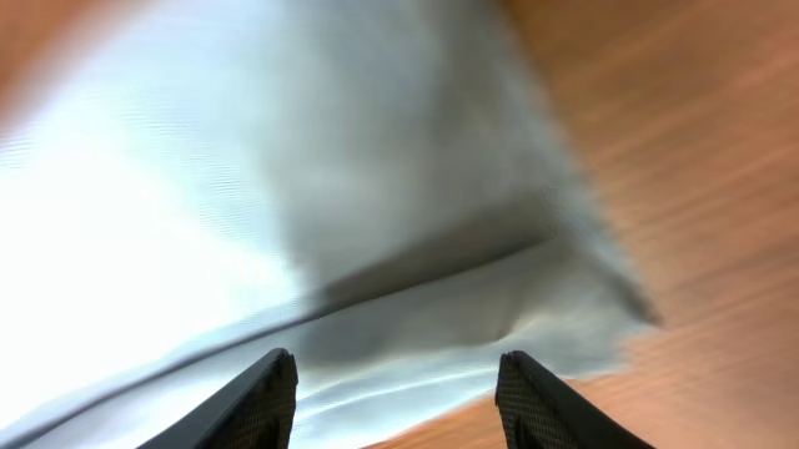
1. How far ahead of the fingertips is the grey garment at (287, 161), measured along the gripper's pointing direction in mm? Just the number.
31
2. How far should the hand move laterally to line up with the grey garment at (287, 161) in mm? Just the number. Use signs: + is left.
28
